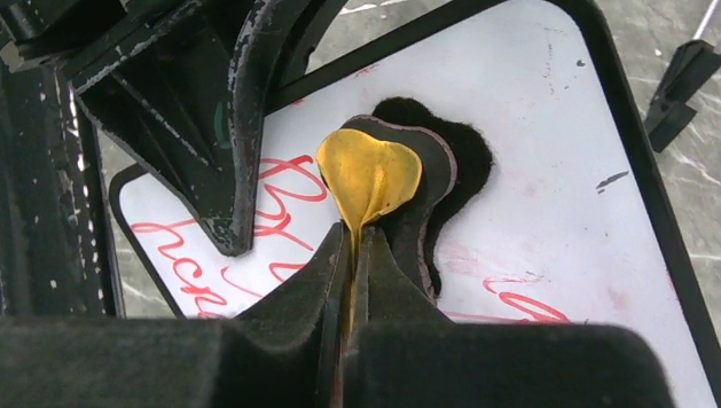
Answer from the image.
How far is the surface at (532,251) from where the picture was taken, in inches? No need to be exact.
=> about 6 in
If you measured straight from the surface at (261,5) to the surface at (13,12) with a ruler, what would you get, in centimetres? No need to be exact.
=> about 8 cm
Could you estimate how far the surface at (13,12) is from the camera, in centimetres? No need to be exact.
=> about 14 cm
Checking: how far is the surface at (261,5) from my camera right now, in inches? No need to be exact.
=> about 5 in
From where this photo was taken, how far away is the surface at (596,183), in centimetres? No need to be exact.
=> about 13 cm
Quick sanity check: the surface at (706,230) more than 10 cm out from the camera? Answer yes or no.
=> yes
